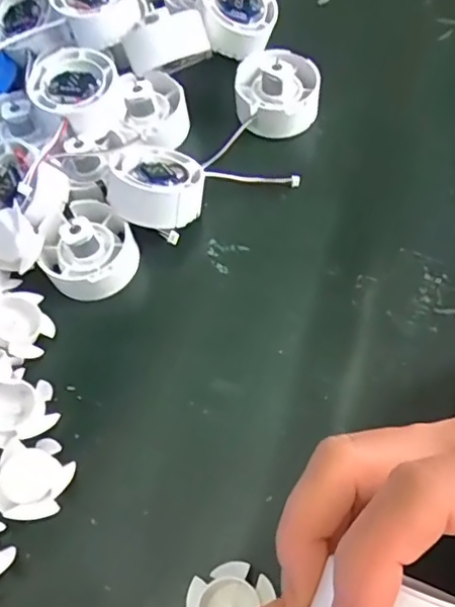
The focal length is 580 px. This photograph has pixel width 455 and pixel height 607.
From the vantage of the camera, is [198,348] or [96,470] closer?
[96,470]

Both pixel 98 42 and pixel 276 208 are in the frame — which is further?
pixel 98 42

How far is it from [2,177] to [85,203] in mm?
52

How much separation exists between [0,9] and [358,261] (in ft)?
1.015

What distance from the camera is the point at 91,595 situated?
266 millimetres

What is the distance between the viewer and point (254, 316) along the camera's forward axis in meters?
0.337

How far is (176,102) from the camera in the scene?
407 millimetres

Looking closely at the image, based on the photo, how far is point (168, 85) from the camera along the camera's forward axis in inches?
16.11

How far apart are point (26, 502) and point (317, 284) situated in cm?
19.4

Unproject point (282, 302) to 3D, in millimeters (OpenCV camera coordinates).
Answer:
(32, 1, 339)

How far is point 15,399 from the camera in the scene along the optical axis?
1.051ft

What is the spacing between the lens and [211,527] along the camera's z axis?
27.5 centimetres

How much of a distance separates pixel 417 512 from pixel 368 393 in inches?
6.64

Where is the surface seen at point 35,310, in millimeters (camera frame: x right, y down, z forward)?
(-106, 5, 336)

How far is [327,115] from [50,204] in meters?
0.189

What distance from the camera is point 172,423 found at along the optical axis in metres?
0.306

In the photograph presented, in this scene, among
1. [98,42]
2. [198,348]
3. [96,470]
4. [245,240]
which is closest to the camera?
[96,470]

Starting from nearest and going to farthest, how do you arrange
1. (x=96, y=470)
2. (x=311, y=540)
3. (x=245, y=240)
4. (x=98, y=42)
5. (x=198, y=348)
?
(x=311, y=540) → (x=96, y=470) → (x=198, y=348) → (x=245, y=240) → (x=98, y=42)

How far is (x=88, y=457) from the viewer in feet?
0.985

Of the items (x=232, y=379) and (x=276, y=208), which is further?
(x=276, y=208)

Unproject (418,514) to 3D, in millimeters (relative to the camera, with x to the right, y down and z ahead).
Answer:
(46, 51, 132)

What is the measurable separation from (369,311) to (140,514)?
6.43 inches

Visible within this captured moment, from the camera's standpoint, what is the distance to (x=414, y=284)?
32.9 cm
